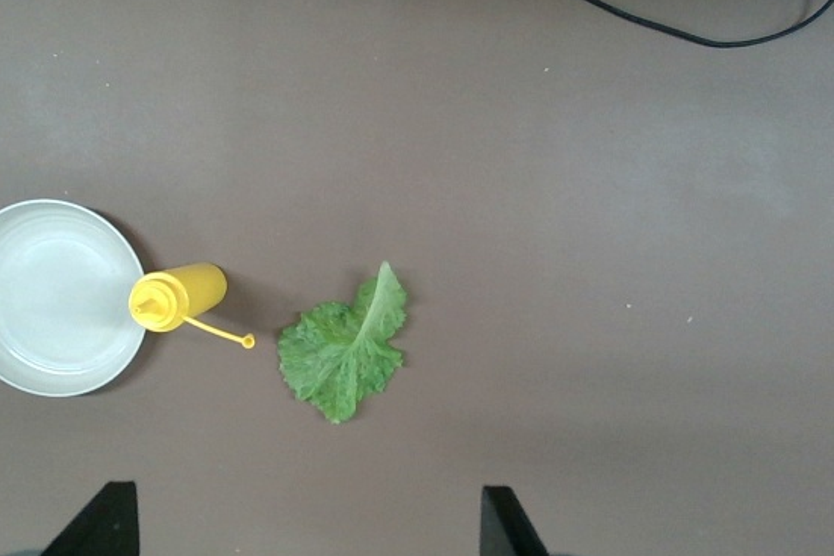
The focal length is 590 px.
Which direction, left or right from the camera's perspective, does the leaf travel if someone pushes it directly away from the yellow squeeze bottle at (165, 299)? Right.
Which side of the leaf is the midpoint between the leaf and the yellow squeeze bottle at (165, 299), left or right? Left.
